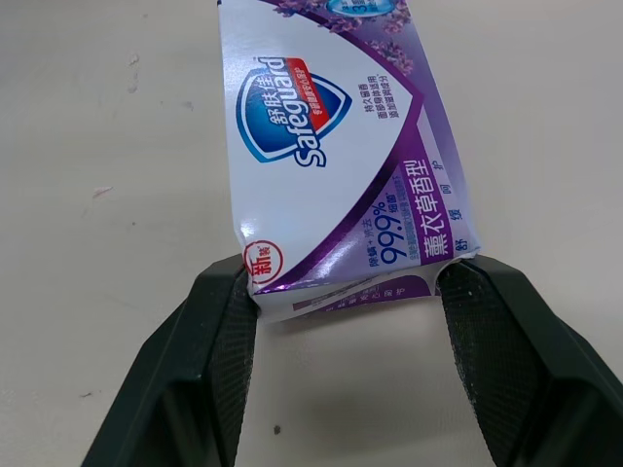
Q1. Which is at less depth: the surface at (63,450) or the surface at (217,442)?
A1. The surface at (217,442).

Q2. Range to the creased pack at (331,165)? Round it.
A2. 10 centimeters.

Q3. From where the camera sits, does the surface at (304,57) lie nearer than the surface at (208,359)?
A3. No.

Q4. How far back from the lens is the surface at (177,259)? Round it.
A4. 12 centimeters.

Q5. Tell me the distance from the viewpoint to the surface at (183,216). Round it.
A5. 13 centimeters.

